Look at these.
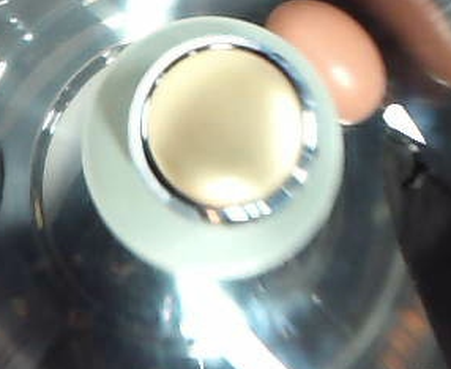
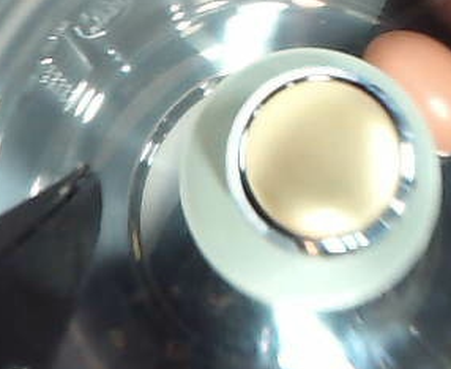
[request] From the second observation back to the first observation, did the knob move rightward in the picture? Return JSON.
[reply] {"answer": "no"}
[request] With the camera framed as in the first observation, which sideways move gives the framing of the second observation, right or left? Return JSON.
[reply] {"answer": "left"}
